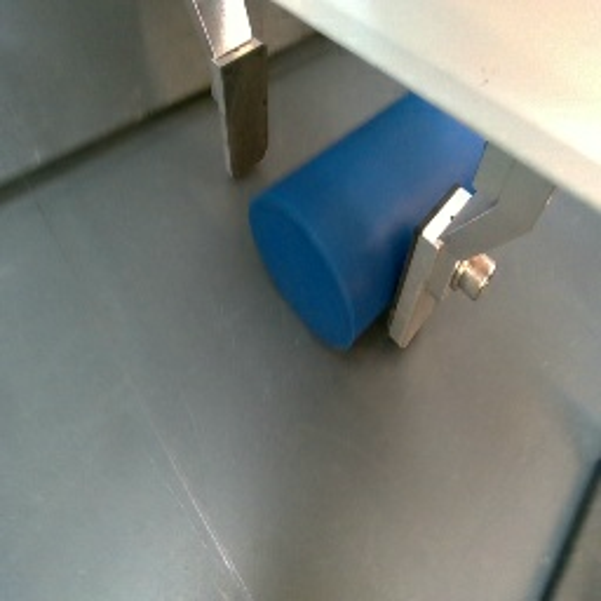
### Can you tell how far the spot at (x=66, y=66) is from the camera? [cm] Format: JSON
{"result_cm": 16}

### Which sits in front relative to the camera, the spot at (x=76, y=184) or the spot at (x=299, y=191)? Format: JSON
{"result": "spot at (x=299, y=191)"}

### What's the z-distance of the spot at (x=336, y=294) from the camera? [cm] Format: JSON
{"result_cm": 11}

